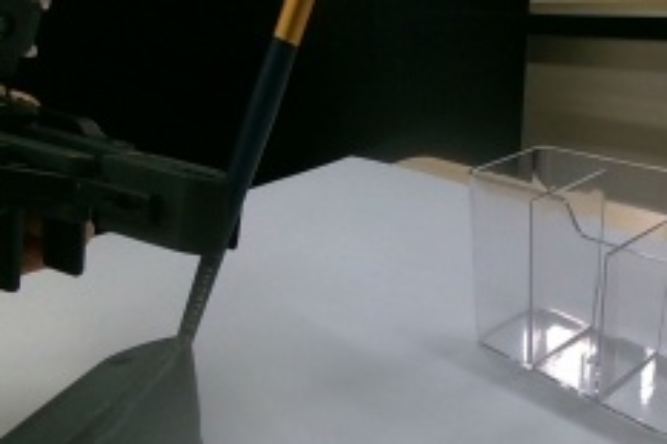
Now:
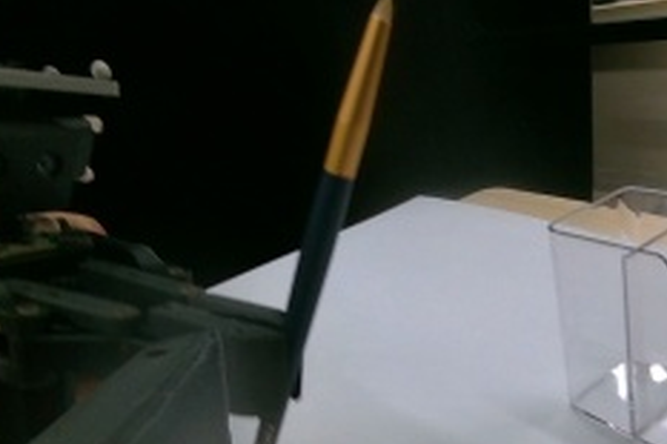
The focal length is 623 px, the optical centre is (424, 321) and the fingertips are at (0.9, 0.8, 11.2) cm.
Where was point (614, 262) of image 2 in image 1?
[523, 208]
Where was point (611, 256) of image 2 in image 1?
[521, 203]
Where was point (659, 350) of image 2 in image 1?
[557, 297]
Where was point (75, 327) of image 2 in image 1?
[31, 165]
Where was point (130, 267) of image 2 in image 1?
[76, 135]
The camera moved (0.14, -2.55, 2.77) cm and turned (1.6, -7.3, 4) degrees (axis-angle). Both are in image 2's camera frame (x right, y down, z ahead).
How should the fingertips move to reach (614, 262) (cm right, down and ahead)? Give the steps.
Match in image 1: (523, 208)
Lens distortion: small
Without the rotation = (523, 208) rotated by (-1.6, 7.3, -4) degrees = (598, 213)
Parallax in y = 213 - 262 = -49 px
Pixels from centre = 213 - 321 = -108 px
Depth = (focal length × move down - pixels from centre × move ahead) / parallax = (623 × (-2.55) - (-108) × 2.77) / (-49) = (-1588.65 - (-299.16)) / (-49) = -1289.49 / (-49) = 26.3 cm
Right of the camera = (x - centre x) × depth / focal length = (614 - 424) × 26.3 / 623 = 8.0 cm
Down from the camera = (y - centre y) × depth / focal length = (262 - 321) × 26.3 / 623 = -2.5 cm
From the fingertips = (right, down, depth) - fingertips = (8.0, -2.5, 26.3) - (0.9, 0.8, 11.2) = (7.1, -3.3, 15.1) cm
Between the fingers? no
